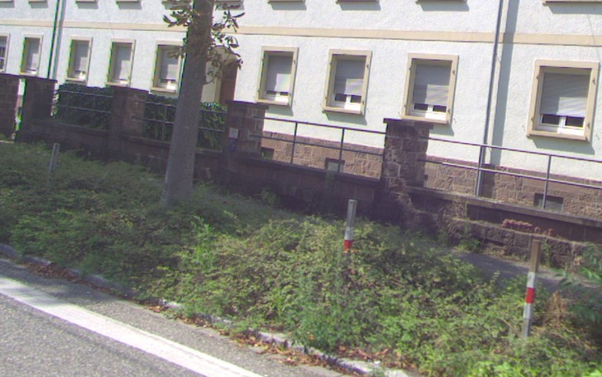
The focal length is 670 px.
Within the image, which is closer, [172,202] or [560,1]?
[172,202]

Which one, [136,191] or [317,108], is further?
[317,108]

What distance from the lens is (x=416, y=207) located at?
31.7ft

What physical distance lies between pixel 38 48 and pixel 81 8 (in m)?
3.37

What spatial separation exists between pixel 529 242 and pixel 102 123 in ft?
35.3

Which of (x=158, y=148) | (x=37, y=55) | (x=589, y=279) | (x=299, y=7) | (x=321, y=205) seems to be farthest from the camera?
(x=37, y=55)

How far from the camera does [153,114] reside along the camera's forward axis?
16436 millimetres

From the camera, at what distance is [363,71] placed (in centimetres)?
1817

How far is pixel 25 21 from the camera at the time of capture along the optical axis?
3044 cm

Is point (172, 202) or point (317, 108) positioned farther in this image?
point (317, 108)

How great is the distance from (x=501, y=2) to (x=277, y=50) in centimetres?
755

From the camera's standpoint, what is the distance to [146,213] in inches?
270

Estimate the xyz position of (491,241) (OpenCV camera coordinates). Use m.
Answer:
(2.55, 0.70, 8.76)

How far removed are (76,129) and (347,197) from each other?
7.74 m

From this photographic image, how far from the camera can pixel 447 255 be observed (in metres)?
8.58

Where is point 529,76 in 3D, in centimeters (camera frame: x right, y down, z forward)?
(526, -247, 1470)

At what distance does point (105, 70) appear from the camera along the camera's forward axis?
26.3 meters

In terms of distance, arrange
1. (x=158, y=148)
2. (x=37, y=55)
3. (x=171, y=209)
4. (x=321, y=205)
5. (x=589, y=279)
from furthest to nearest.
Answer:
(x=37, y=55) > (x=158, y=148) > (x=321, y=205) > (x=589, y=279) > (x=171, y=209)

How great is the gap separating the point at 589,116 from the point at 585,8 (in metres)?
2.36

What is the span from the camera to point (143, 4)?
24.9 m

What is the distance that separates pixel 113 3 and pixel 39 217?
20458 mm

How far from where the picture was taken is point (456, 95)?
16.0 metres

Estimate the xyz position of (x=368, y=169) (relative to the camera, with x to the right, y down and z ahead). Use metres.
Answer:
(1.82, -0.50, 17.82)
